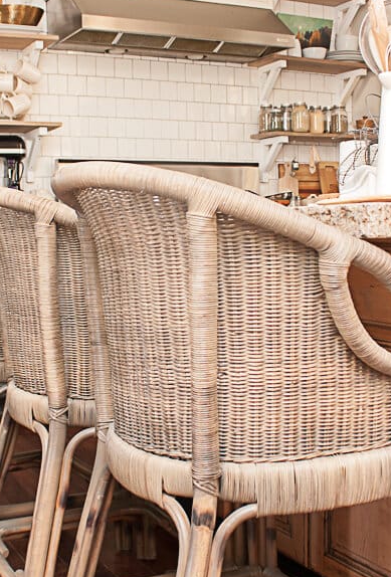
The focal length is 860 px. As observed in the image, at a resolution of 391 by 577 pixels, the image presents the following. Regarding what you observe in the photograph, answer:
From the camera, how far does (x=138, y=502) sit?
2266mm

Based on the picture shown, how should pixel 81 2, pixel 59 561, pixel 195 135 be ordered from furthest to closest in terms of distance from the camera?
pixel 195 135 > pixel 81 2 > pixel 59 561

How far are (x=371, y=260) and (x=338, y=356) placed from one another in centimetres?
14

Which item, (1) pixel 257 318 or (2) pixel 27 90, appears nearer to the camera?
(1) pixel 257 318

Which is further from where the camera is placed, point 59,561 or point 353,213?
point 59,561

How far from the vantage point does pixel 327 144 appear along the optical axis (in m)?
5.74

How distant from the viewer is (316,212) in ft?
4.37

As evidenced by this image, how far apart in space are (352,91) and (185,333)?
5.05m

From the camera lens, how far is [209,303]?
3.65 ft

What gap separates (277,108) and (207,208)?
4.53m

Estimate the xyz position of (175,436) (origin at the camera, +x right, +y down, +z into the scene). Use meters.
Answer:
(-0.03, 0.21, 1.21)

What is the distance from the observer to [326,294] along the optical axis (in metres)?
1.14

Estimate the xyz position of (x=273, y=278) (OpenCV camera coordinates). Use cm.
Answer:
(10, -1, 113)

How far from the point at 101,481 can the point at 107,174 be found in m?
0.58

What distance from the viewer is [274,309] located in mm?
1134

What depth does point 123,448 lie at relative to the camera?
1.30m

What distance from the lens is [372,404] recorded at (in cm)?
123

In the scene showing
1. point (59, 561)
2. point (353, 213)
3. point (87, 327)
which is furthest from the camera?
point (59, 561)

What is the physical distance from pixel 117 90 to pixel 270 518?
3.75 meters

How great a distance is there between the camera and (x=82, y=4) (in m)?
4.43

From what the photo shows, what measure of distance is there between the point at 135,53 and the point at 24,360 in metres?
3.62

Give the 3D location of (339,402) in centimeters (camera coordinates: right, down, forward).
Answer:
(20, 16, 120)

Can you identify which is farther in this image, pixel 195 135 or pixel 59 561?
pixel 195 135
